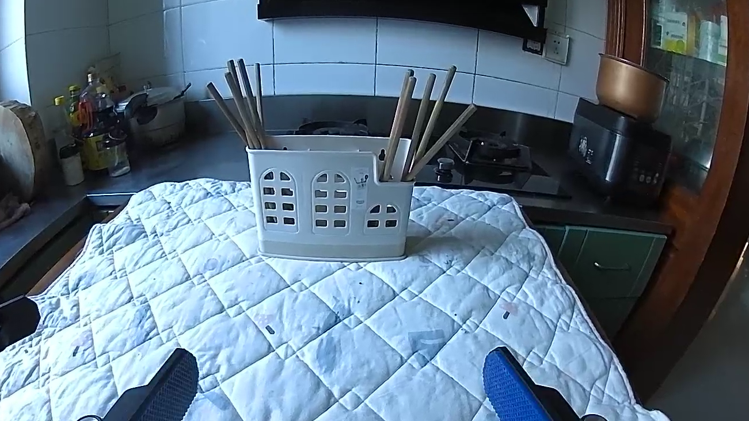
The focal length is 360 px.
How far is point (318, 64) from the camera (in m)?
1.02
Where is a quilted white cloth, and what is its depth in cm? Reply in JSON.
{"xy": [340, 409], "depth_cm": 26.8}
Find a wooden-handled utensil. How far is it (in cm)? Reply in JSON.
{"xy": [465, 116], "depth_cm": 31.1}
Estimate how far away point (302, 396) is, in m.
0.28
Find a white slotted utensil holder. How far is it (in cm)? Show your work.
Location: (321, 199)
Edge pixels: (253, 196), (411, 199)
Span in the image = √((411 - 253)² + (199 - 196)²) = 158 px
Physical span ≈ 18.7 cm
Depth = focal length · physical span / span in the image = 360 · 18.7 / 158 = 42.6 cm
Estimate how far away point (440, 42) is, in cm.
94.8
